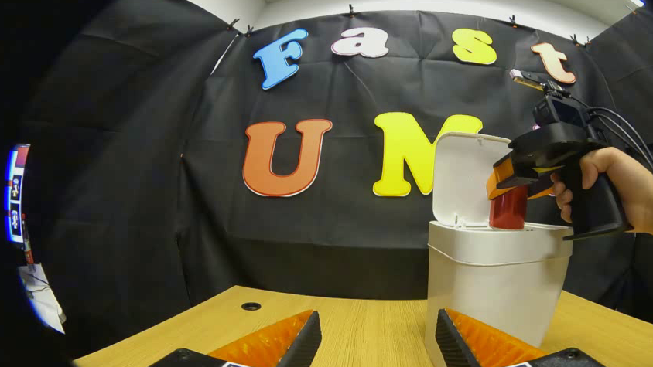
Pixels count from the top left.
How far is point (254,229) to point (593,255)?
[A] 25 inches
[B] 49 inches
[B]
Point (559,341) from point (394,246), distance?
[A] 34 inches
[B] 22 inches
[B]
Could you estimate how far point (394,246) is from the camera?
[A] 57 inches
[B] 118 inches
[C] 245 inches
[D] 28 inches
[D]
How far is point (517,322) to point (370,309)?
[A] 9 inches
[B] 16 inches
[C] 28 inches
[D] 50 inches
[B]
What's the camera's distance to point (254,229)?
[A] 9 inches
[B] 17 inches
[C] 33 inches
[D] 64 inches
[C]
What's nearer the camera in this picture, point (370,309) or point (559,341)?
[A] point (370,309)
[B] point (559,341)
[B]
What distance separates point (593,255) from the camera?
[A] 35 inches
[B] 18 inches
[B]
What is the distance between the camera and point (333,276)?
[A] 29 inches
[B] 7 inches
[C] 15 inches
[A]
